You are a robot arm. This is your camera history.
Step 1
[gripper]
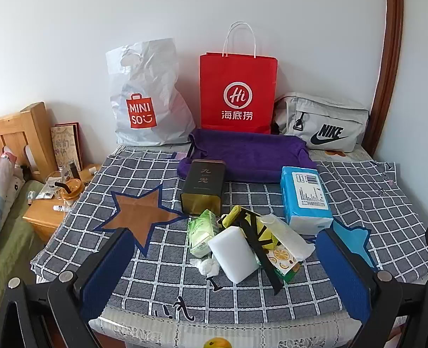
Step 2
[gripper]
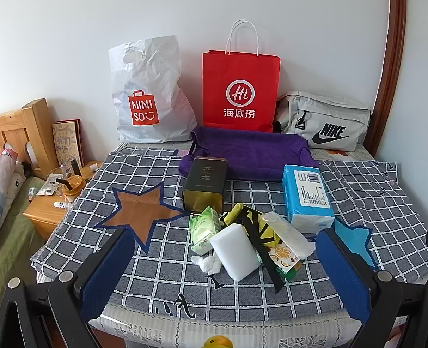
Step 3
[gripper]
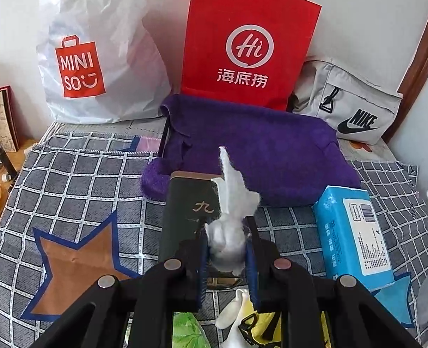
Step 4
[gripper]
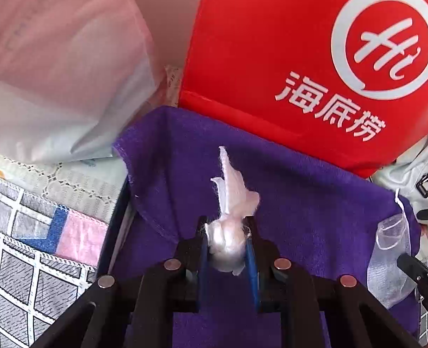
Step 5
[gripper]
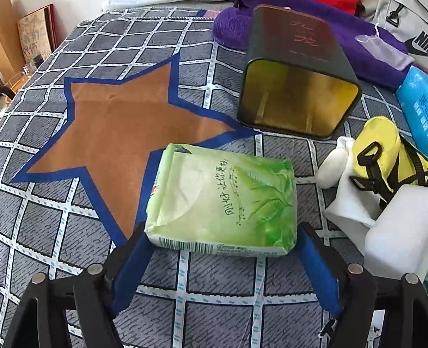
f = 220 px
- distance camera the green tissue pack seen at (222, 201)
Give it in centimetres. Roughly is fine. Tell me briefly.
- 10 cm or so.
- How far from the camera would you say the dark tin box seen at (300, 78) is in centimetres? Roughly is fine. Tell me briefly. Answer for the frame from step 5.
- Approximately 11 cm.
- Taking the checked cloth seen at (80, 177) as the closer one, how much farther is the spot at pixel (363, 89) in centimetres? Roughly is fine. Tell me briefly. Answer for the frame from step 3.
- The spot at pixel (363, 89) is farther by 10 cm.
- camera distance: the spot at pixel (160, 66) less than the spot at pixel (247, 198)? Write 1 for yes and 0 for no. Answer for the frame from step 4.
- 0
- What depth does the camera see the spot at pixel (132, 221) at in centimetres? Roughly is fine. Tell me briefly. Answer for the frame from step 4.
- I'd say 14 cm.
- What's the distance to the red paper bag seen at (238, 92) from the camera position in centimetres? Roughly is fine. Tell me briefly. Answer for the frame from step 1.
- I'd say 61 cm.
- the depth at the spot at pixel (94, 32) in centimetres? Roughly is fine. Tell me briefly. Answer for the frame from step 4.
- It's 8 cm away.
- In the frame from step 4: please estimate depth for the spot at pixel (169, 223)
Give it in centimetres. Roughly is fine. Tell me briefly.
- Depth: 15 cm.
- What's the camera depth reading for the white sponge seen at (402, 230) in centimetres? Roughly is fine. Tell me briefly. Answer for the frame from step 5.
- Roughly 6 cm.
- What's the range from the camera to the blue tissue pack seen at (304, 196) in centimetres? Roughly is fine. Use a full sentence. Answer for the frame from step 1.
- The blue tissue pack seen at (304, 196) sits about 41 cm away.
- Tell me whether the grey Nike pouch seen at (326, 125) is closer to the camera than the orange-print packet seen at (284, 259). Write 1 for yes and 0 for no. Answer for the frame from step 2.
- 0
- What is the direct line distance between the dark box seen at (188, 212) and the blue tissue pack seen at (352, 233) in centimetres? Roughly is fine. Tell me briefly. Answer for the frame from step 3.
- Approximately 21 cm.
